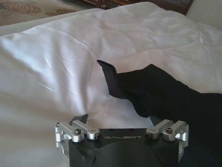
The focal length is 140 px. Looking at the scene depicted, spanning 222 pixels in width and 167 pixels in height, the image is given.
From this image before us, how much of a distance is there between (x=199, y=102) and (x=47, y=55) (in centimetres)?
29.6

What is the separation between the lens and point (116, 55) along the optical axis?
0.326 metres

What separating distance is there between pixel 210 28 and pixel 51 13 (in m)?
2.299

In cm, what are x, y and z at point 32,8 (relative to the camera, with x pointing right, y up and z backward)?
(-128.6, 124.3, -220.8)

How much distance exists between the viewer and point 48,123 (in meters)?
0.169

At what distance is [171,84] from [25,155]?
254mm

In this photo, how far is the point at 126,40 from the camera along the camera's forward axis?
1.277ft

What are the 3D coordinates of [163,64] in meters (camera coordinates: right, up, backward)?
(0.132, 0.051, -0.343)

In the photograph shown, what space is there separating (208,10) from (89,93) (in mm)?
3500

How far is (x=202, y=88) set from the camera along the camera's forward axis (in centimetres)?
31.3

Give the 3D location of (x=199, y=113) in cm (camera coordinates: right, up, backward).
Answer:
(16.5, -5.2, -25.3)

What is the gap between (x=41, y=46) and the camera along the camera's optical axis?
0.238 meters

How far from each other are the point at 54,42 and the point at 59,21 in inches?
3.93

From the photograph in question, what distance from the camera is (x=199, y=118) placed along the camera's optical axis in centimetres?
24.6

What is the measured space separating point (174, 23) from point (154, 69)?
2.428 feet

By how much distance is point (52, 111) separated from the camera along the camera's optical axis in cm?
18.3

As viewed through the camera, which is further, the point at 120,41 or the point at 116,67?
the point at 120,41

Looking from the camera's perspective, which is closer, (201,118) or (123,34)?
(201,118)

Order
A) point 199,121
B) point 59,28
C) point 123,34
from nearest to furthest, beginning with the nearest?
1. point 199,121
2. point 59,28
3. point 123,34

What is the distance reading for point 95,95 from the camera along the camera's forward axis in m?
0.225

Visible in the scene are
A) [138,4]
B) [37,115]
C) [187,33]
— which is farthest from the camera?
[138,4]

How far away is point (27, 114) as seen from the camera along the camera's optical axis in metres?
0.162

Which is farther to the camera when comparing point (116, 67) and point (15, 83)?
point (116, 67)
